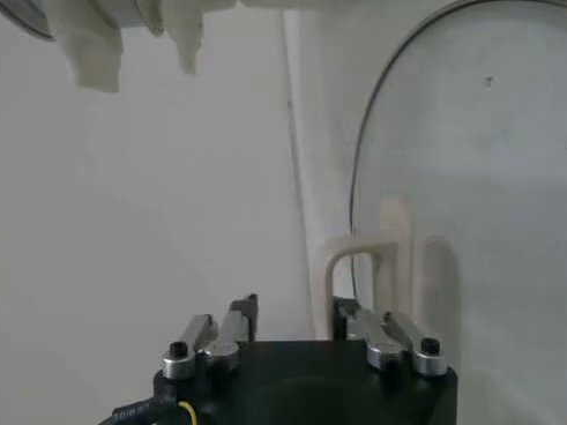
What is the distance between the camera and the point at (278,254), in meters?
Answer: 0.60 m
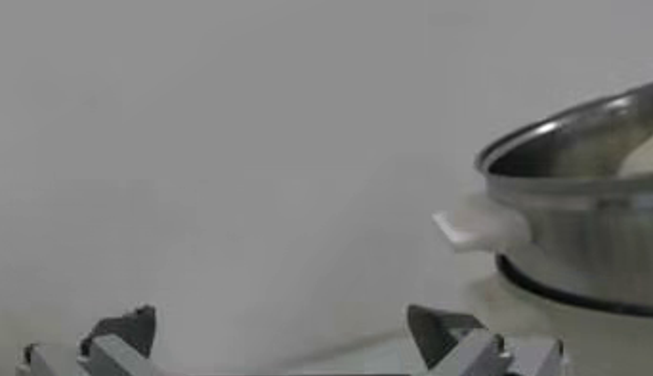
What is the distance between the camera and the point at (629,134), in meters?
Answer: 0.54 m
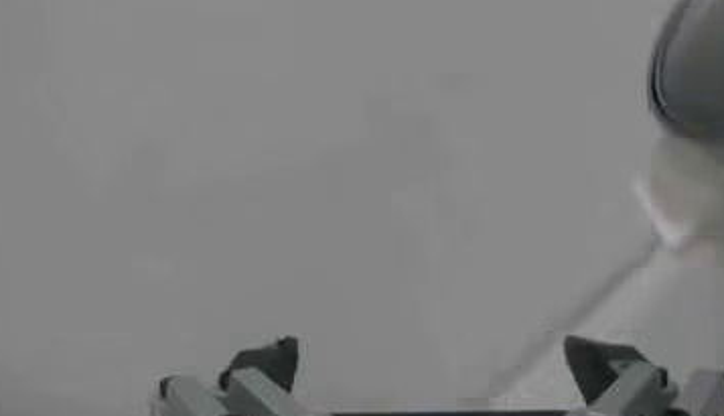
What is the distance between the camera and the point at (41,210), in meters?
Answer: 0.67 m
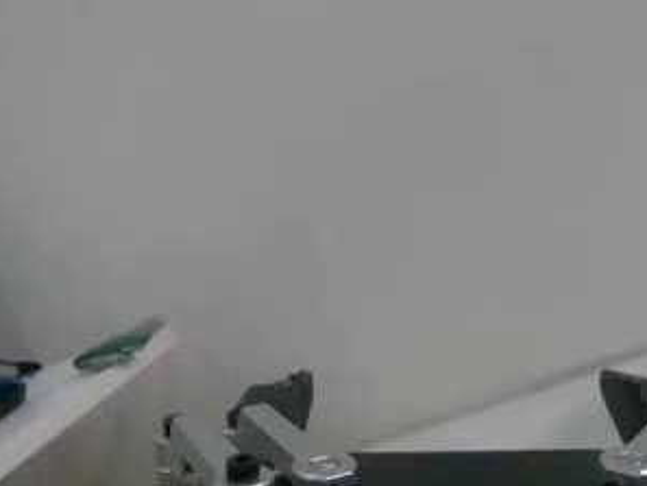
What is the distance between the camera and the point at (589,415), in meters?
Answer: 0.62 m
